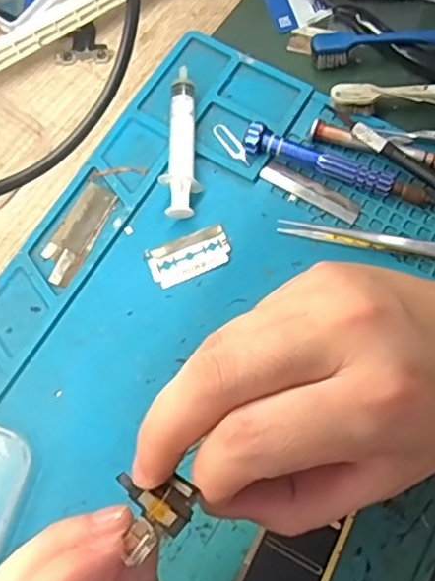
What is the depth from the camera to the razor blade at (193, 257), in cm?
31.6
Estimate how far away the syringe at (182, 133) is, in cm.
33.5
